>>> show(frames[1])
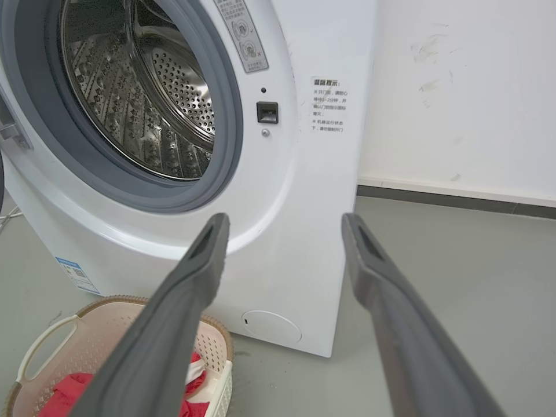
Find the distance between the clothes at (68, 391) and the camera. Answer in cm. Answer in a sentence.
The camera is 40.4 centimetres from the clothes at (68, 391).
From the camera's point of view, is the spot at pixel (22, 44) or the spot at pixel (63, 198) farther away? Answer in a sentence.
It's the spot at pixel (63, 198).
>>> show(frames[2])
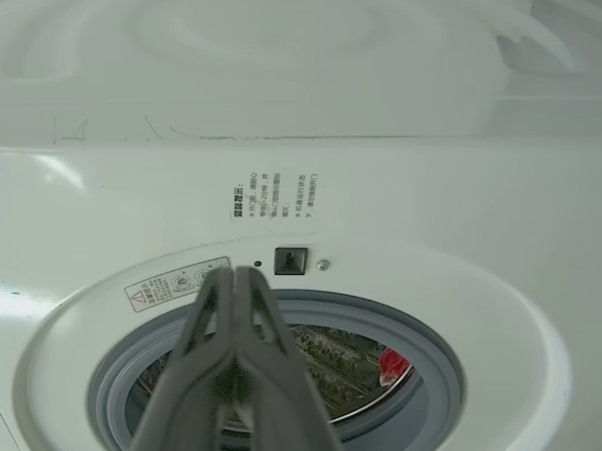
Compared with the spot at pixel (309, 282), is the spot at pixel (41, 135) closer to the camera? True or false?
true
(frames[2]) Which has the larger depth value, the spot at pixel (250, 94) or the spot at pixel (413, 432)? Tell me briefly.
The spot at pixel (413, 432), by depth.
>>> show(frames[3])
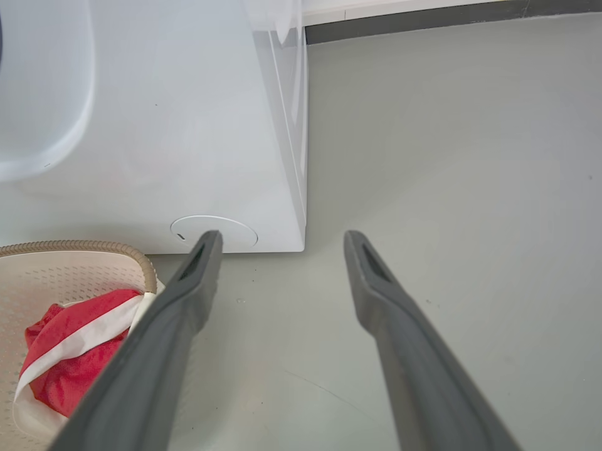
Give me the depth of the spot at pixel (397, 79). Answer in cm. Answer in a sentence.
Its depth is about 65.6 centimetres.
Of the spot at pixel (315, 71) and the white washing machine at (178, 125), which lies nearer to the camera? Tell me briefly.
The white washing machine at (178, 125), I think.
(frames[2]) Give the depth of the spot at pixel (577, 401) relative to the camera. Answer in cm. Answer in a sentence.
Its depth is about 43.3 centimetres.
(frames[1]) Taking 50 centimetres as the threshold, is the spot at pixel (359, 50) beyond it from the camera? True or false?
false
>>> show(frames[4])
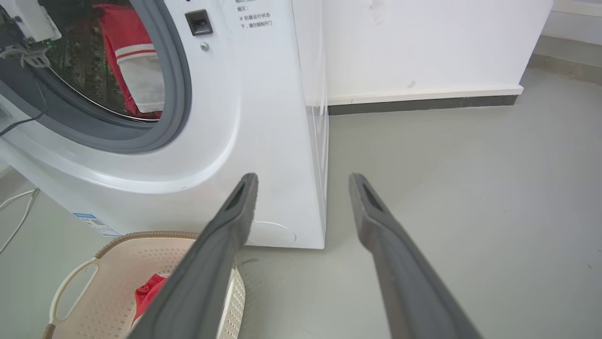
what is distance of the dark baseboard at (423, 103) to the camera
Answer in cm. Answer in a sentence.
Its depth is about 85.4 centimetres.
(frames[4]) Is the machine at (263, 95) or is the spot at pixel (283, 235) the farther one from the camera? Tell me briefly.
Looks like the spot at pixel (283, 235).
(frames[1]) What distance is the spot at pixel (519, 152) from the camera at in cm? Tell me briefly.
Close to 75.1 centimetres.
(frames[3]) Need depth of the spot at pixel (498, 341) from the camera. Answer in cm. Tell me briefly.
Roughly 38.8 centimetres.
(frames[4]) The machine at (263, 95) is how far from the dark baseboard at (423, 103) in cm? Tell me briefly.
Estimated: 79.6 centimetres.
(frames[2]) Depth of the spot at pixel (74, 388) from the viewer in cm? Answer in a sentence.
The camera is 39.0 centimetres from the spot at pixel (74, 388).
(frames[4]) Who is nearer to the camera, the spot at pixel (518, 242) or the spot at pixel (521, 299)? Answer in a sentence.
The spot at pixel (521, 299) is closer to the camera.
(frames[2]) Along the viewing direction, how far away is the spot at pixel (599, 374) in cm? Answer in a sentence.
The depth is 41.1 centimetres.
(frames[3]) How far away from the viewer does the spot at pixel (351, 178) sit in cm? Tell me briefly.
Maybe 54.3 centimetres.
